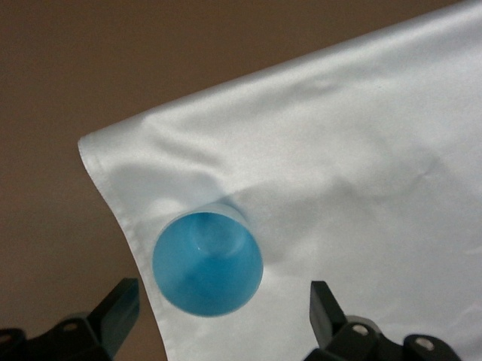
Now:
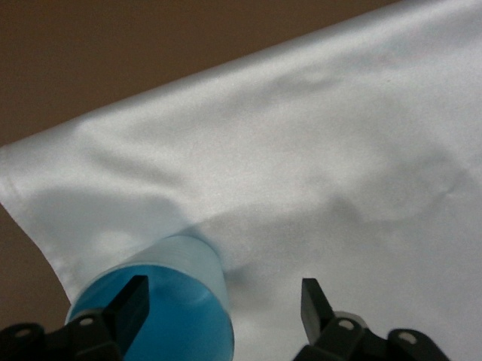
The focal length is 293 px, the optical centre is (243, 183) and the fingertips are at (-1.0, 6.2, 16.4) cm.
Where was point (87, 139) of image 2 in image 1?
[151, 129]
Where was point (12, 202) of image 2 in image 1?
[97, 174]
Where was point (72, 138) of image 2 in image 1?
[140, 128]
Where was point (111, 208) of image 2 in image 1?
[167, 181]
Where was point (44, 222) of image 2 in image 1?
[118, 190]
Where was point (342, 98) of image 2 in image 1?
[343, 100]
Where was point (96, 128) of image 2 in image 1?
[157, 121]
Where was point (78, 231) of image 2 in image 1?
[141, 198]
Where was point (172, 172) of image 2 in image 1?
[212, 155]
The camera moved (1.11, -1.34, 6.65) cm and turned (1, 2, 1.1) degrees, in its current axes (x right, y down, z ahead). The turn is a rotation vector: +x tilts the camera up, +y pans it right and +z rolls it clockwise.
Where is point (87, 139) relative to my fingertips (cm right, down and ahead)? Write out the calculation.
Match in image 1: (151, 129)
Lens distortion: small
Corrected for the turn = (151, 129) rotated by (-1, -2, -1.1) degrees = (139, 136)
Parallax in x = 139 - 87 = 52 px
Pixels from centre = 139 - 243 = -104 px
Depth = (focal length * move right - pixels from centre * move ahead) / parallax = (293 * 1.11 - (-104) * 6.65) / 52 = (325.23 - (-691.6)) / 52 = 1016.83 / 52 = 19.6 cm
Right of the camera = (x - centre x) * depth / focal length = (87 - 243) * 19.6 / 293 = -10.4 cm
Down from the camera = (y - centre y) * depth / focal length = (139 - 183) * 19.6 / 293 = -2.9 cm
From the fingertips = (right, down, depth) - fingertips = (-10.4, -2.9, 19.6) - (-1.0, 6.2, 16.4) = (-9.4, -9.1, 3.2) cm
If I closed now, would that point be between the fingertips? no
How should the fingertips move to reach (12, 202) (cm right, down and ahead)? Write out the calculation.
Match in image 1: (97, 174)
Lens distortion: small
Corrected for the turn = (97, 174) rotated by (-1, -2, -1.1) degrees = (84, 182)
Parallax in x = 84 - 12 = 72 px
Pixels from centre = 84 - 243 = -159 px
Depth = (focal length * move right - pixels from centre * move ahead) / parallax = (293 * 1.11 - (-159) * 6.65) / 72 = (325.23 - (-1057.35)) / 72 = 1382.58 / 72 = 19.2 cm
Right of the camera ~ -15.3 cm
Down from the camera ~ 1.3 cm
From the fingertips = (right, down, depth) - fingertips = (-15.3, 1.3, 19.2) - (-1.0, 6.2, 16.4) = (-14.3, -4.9, 2.8) cm
If I closed now, would that point be between the fingertips? no
